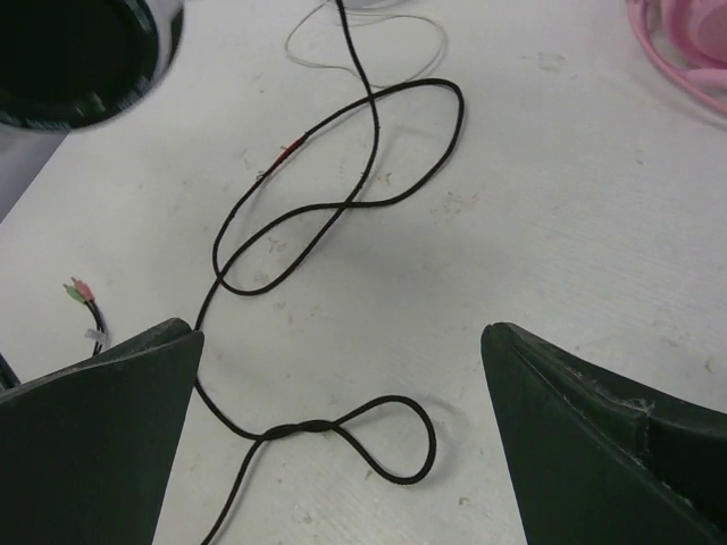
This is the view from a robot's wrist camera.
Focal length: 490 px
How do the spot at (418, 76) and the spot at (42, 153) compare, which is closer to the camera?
spot at (418, 76)
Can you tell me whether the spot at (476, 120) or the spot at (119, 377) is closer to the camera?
spot at (119, 377)
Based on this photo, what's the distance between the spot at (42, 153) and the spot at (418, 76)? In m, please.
0.572
